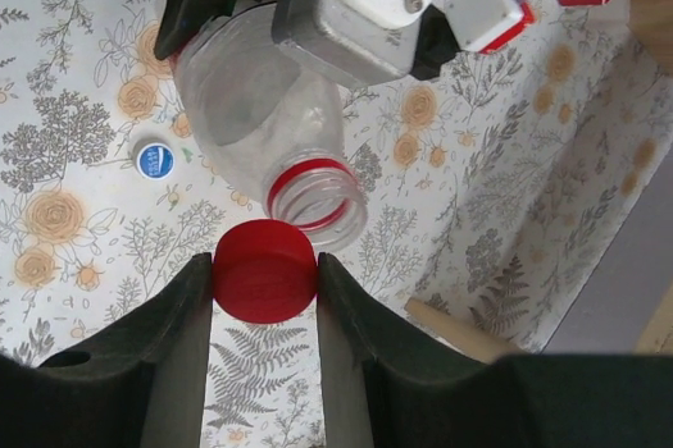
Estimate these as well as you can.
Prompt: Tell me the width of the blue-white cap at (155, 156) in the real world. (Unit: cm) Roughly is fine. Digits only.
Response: 3

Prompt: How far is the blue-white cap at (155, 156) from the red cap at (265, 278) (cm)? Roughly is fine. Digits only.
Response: 26

